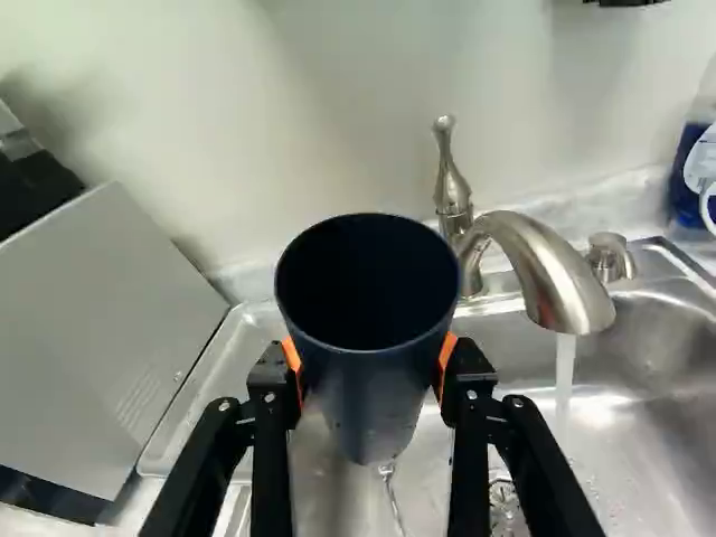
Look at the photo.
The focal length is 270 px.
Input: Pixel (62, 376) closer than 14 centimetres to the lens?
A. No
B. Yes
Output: A.
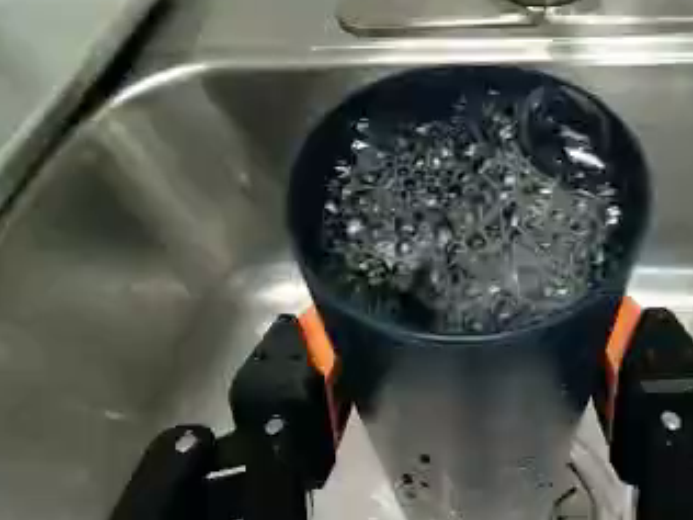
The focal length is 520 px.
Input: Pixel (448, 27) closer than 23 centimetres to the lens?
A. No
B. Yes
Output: A.
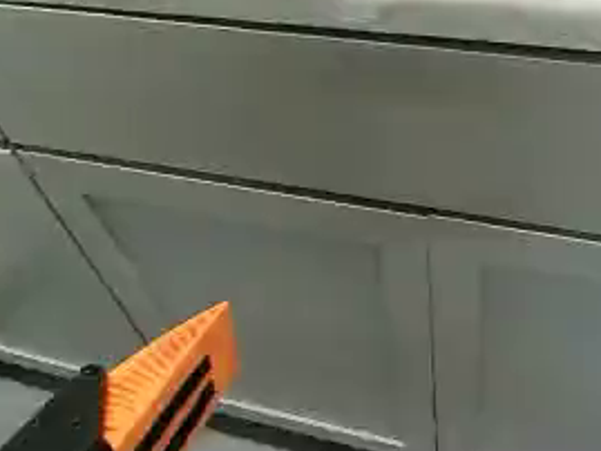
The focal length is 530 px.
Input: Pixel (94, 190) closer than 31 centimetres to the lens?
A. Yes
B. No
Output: B.
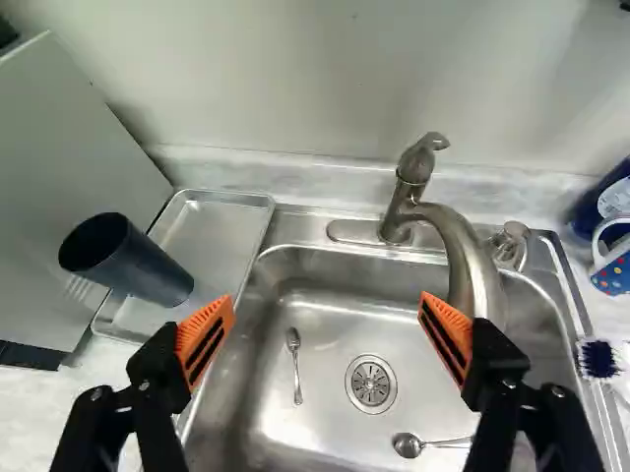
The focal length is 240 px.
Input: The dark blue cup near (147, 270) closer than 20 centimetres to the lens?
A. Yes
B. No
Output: B.
